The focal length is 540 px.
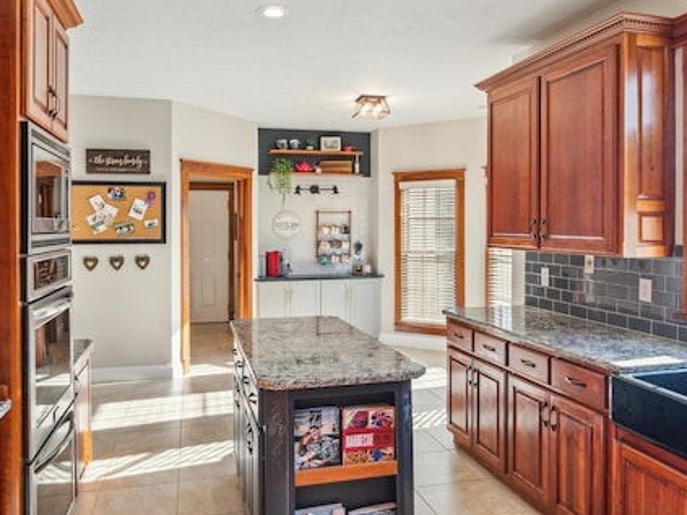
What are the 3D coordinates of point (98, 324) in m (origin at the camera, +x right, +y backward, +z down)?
(-2.31, -4.96, 0.63)

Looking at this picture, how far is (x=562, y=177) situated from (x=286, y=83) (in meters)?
2.56

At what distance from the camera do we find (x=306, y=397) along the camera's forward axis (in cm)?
207

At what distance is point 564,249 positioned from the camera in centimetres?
300

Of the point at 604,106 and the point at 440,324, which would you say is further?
the point at 440,324

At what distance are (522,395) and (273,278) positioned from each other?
3.94m

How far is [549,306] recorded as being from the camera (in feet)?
12.1

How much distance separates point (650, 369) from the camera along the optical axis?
2274 millimetres

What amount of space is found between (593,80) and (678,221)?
80 cm

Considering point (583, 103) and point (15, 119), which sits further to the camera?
point (583, 103)

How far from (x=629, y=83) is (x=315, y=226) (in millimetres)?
4416

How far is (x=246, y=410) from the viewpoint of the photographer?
253 centimetres

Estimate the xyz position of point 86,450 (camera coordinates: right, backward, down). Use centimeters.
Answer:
(-161, -331, 121)

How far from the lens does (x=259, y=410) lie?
2.13 m

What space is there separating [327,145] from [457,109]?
1650 mm

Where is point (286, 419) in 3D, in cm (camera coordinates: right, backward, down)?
(-22, -204, 61)

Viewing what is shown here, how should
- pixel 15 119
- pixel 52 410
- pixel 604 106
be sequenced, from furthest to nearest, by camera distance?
1. pixel 604 106
2. pixel 52 410
3. pixel 15 119

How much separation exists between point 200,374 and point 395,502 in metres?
3.66

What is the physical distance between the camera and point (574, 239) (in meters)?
2.93

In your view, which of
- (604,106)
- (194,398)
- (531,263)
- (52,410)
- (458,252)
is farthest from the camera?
(458,252)

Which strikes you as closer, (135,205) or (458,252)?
(135,205)

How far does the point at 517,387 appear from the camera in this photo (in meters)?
2.89

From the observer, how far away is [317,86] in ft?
15.6
